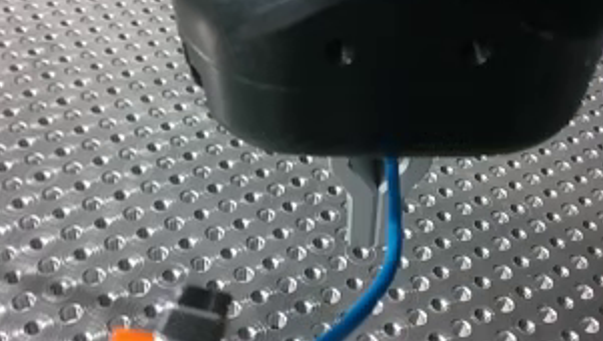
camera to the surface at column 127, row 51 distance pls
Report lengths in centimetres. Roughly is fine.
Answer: 40
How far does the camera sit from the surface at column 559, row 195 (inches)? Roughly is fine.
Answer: 14
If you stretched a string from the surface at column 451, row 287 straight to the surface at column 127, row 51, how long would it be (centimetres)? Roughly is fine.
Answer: 26
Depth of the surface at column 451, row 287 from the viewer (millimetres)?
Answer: 286
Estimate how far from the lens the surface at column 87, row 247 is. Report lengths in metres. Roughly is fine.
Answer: 0.28
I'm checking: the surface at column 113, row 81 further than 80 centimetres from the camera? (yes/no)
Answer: No
